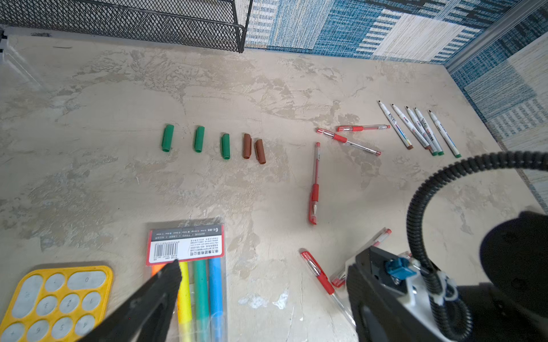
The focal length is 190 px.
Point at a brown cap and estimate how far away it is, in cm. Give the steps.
Pixel: (259, 150)
Opposite edges: (257, 139), (262, 164)
Span in the image = sqrt((262 - 257)^2 + (164 - 139)^2) = 25 px
Physical span: about 4.3 cm
Depth = focal length * physical span / span in the image = 190 * 4.3 / 25 = 32.7 cm
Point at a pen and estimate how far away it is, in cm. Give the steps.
Pixel: (339, 138)
Opposite edges: (317, 129), (380, 155)
Span in the image = sqrt((380 - 317)^2 + (155 - 129)^2) = 68 px
Physical span: about 14.8 cm
Depth = focal length * physical span / span in the image = 190 * 14.8 / 68 = 41.4 cm
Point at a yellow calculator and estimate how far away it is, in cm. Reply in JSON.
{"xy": [60, 299], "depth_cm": 20.0}
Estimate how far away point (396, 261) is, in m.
0.178
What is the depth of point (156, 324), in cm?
8.0
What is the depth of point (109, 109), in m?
0.304
